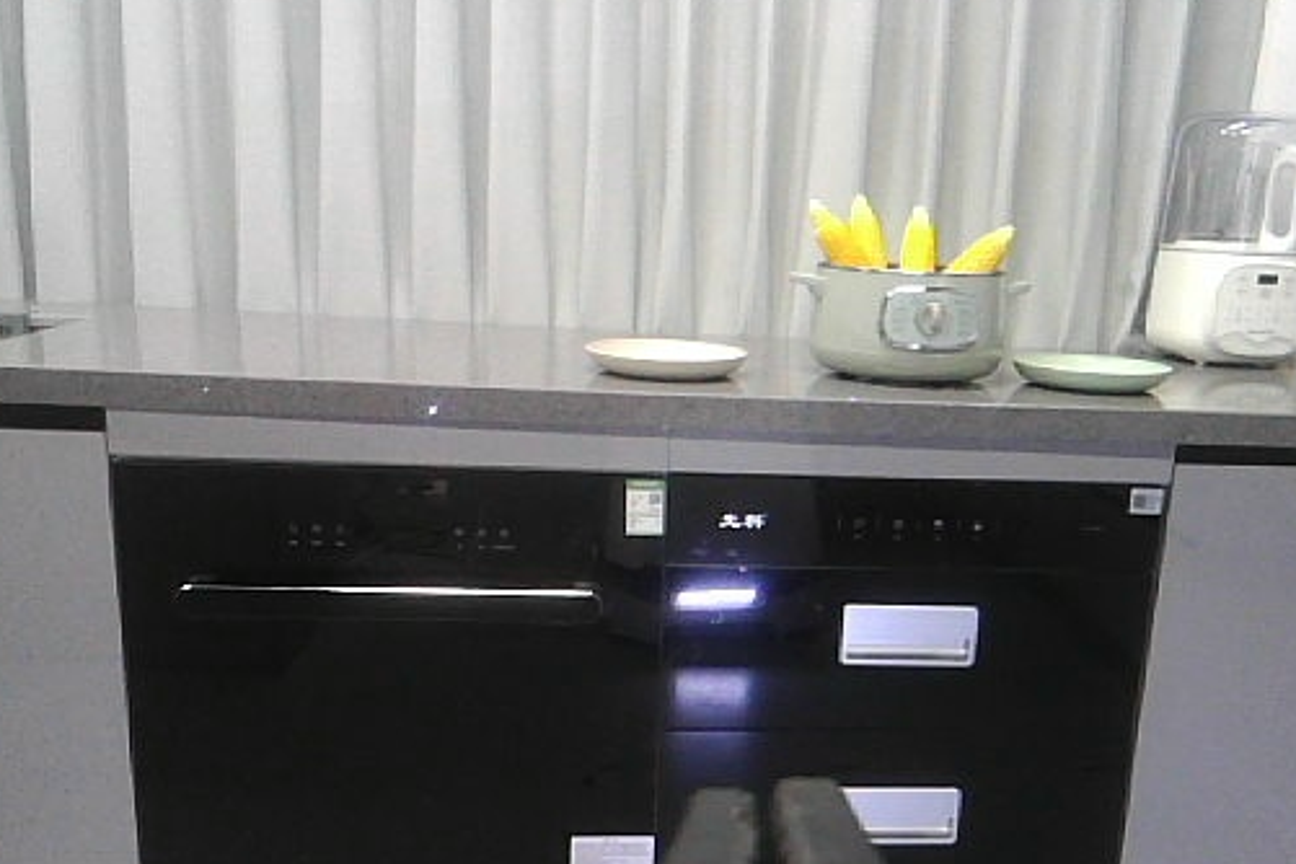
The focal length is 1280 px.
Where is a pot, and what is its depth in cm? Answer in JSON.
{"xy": [883, 324], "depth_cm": 150.1}
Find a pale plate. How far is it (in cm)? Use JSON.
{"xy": [1080, 371], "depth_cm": 154.9}
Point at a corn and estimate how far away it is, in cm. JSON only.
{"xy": [986, 252], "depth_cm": 160.9}
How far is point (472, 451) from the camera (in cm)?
139.1
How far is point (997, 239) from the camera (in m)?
1.626
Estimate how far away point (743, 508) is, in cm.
144.7
